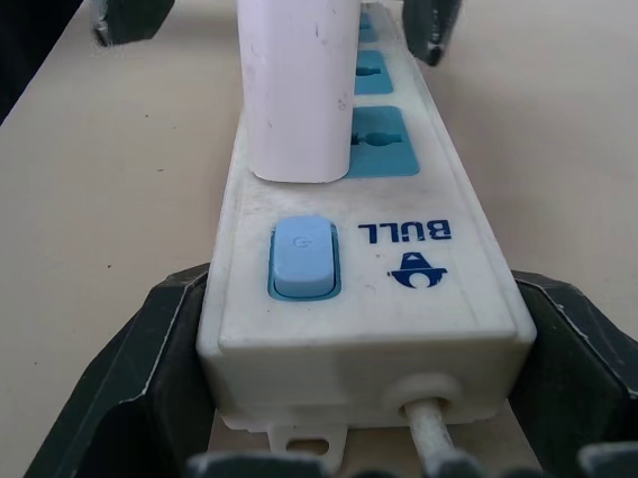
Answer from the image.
Q: Depth reading at the blue switch?
A. 3 inches
B. 9 inches
C. 6 inches
D. 4 inches
A: A. 3 inches
Q: i wonder if the blue switch is wider than 1 inch
A. Yes
B. No
A: B. No
